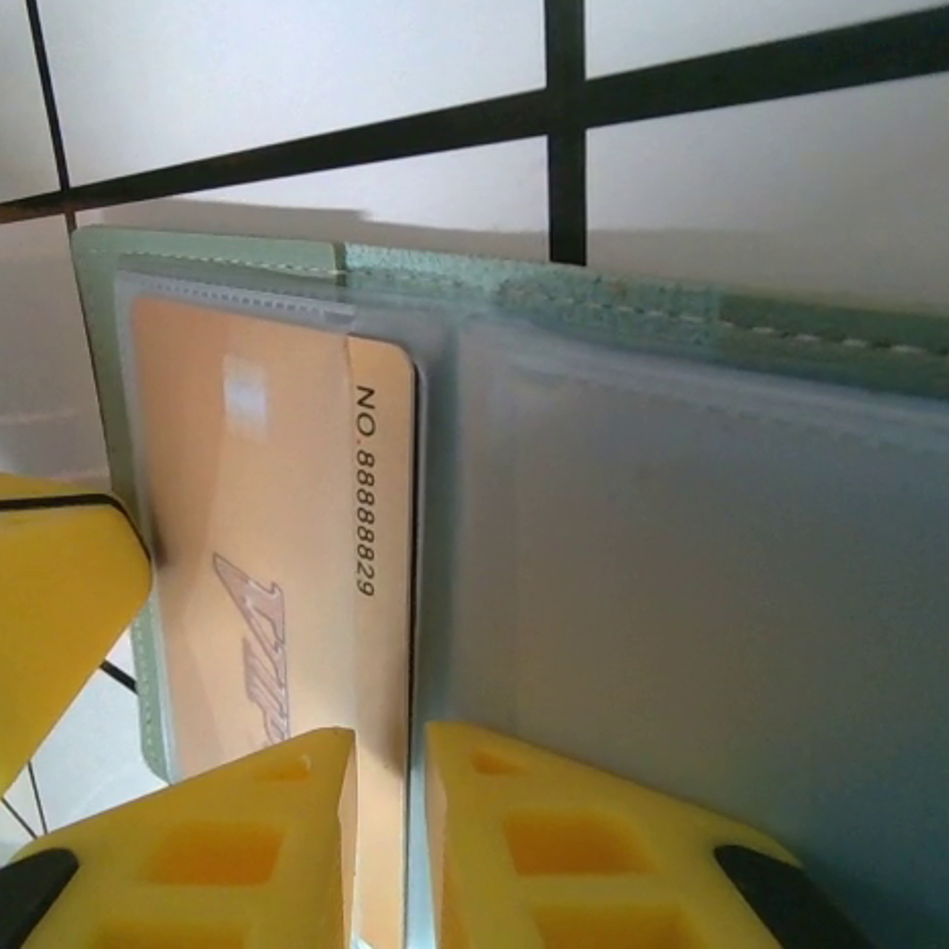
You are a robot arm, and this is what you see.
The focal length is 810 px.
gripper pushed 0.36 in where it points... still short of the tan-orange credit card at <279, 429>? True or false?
True

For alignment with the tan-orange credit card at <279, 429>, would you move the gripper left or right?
Left

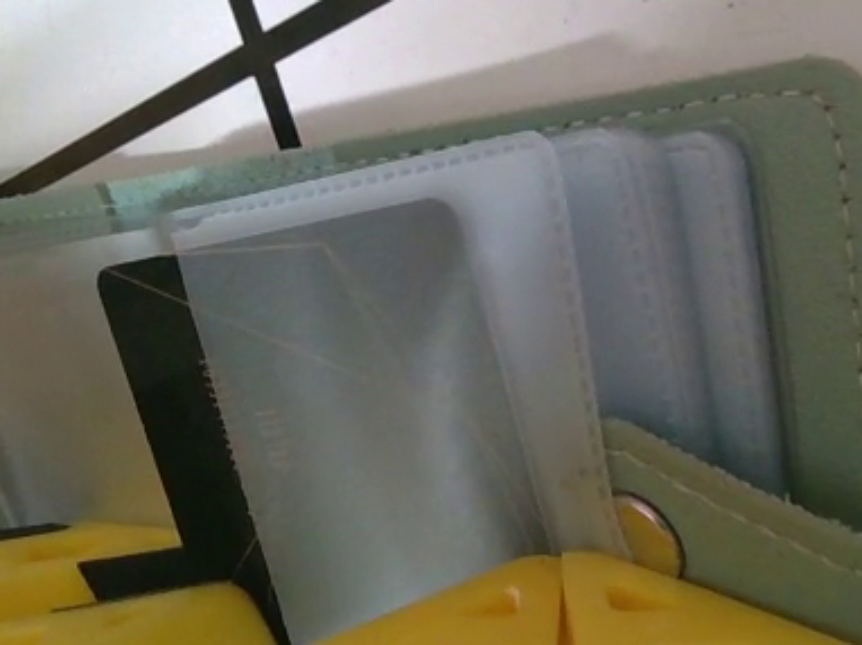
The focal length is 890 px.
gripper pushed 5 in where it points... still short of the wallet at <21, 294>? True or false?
False

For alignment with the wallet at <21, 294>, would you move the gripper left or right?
Left

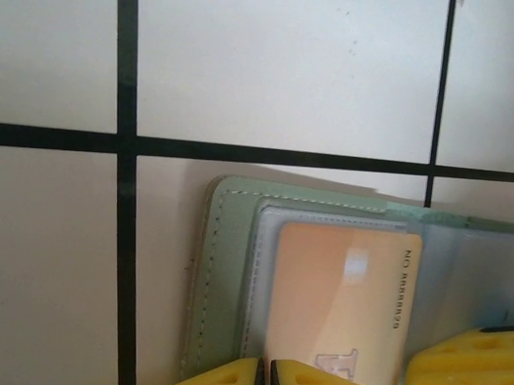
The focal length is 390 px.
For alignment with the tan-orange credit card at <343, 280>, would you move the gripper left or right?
Right

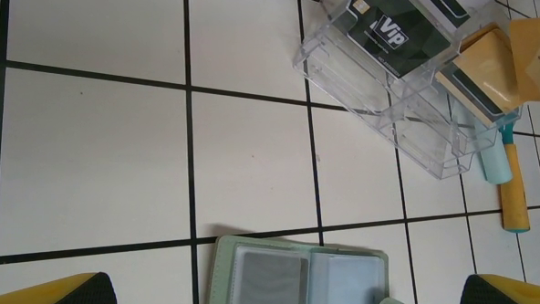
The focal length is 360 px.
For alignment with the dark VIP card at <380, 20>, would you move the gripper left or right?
Right

